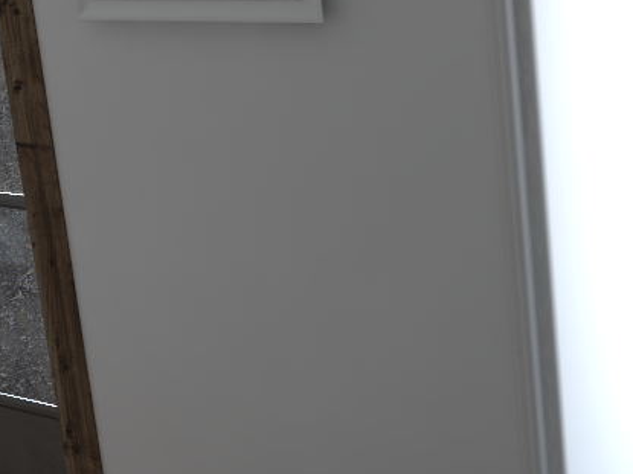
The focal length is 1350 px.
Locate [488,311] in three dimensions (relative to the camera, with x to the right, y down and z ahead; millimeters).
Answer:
(231, 97, 1922)

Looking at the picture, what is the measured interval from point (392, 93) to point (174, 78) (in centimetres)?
36

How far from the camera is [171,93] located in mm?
2045

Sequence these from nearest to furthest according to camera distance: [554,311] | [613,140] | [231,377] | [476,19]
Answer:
[476,19]
[554,311]
[613,140]
[231,377]

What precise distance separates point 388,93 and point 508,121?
6.9 inches

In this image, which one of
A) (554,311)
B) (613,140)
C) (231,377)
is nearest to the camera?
(554,311)

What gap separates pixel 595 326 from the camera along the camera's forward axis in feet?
6.70

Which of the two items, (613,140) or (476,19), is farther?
(613,140)

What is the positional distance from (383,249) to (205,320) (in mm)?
363

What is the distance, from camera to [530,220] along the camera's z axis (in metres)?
1.84

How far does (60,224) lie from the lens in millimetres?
2255

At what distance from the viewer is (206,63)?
78.5 inches

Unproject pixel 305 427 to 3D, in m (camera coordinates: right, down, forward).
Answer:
(-0.02, 0.29, 2.16)

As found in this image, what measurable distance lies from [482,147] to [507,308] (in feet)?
0.75

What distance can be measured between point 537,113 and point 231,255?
0.55 meters

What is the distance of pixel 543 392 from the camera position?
1.94 metres

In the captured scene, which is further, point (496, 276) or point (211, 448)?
point (211, 448)

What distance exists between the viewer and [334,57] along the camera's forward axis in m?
1.88

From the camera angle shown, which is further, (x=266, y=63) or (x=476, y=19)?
(x=266, y=63)

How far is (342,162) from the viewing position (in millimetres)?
1944

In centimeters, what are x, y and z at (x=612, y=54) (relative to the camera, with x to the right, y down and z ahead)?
(43, -27, 203)

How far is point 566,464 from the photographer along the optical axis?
1.97 metres

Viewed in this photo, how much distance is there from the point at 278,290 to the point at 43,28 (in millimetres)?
559
